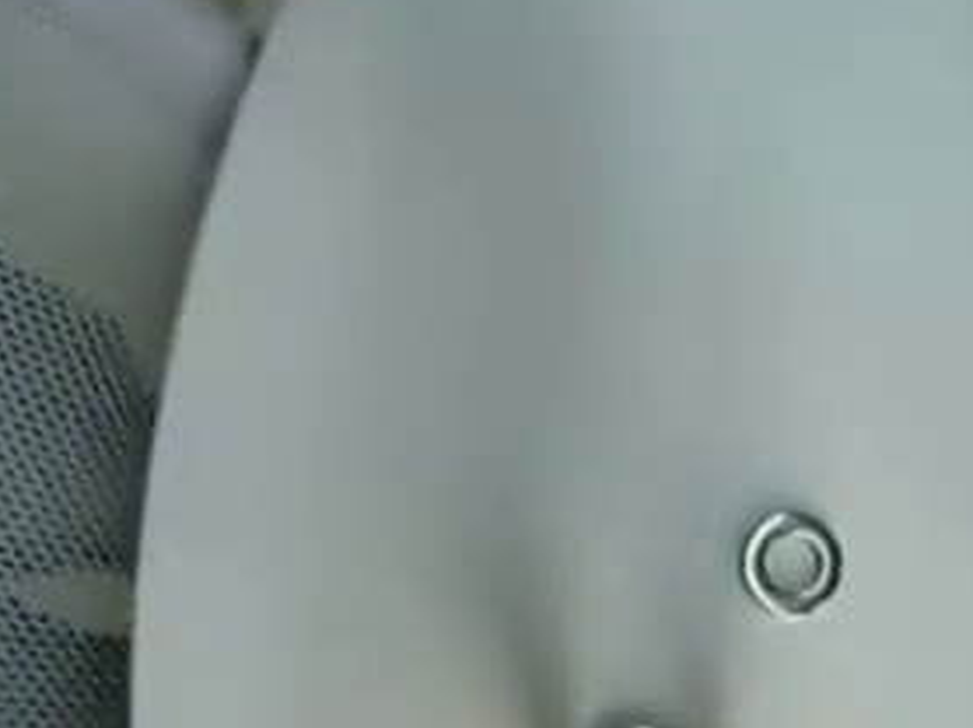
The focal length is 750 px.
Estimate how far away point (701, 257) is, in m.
0.149
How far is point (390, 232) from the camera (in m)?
0.153
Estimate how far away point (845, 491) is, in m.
0.134
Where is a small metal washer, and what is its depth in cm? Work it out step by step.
Pixel: (789, 533)
Edge pixels: (755, 601), (826, 529)
Size in pixels = sqrt((826 - 755)**2 + (601 - 529)**2) = 101 px
Physical size ~ 1.9 cm
Depth = focal length * physical size / size in pixels = 750 * 1.9 / 101 = 14.1 cm
